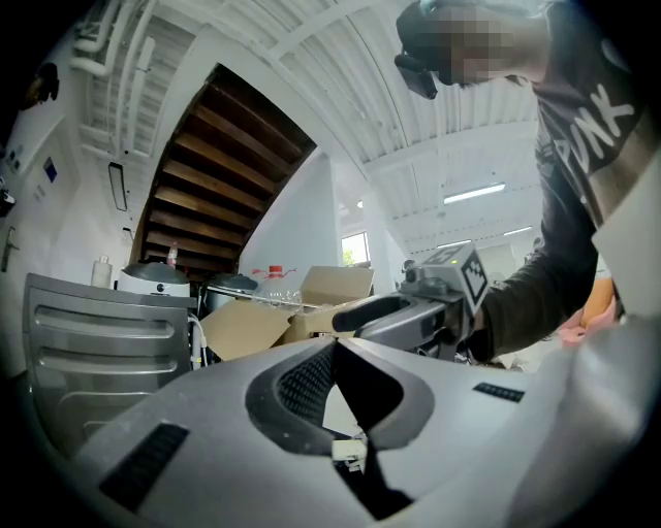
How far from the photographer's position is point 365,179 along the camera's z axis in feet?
6.493

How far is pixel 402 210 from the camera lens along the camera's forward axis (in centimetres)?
324.3

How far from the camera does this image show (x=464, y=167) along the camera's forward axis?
1859 mm

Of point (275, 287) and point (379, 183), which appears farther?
point (379, 183)

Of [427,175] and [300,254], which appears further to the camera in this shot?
[427,175]

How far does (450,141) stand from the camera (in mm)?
1365

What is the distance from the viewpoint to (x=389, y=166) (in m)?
1.845

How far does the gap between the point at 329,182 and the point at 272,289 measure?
50.72 inches

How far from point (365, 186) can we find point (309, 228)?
118.9 centimetres

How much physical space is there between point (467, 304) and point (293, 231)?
164.0 cm

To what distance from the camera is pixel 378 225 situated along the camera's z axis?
2078 millimetres

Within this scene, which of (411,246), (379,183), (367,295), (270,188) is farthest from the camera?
(411,246)

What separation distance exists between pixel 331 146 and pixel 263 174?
2.703ft

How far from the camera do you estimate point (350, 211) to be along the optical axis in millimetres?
2814

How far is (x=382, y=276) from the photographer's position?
195.2 centimetres

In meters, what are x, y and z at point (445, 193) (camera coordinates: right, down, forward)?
(2.194, -1.348, 2.471)

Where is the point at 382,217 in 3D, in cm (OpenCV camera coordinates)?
(74.8, -67.9, 218.8)

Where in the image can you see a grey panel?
(94,352)
